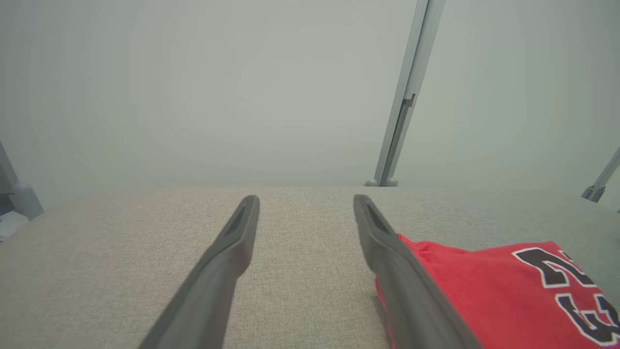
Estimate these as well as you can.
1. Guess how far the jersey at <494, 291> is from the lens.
18.5cm
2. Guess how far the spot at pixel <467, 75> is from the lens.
65.9cm
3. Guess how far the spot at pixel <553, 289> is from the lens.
19.1cm
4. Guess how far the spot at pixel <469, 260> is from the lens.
20.6cm
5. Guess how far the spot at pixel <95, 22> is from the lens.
46.2cm
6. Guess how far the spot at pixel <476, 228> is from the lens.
33.6cm
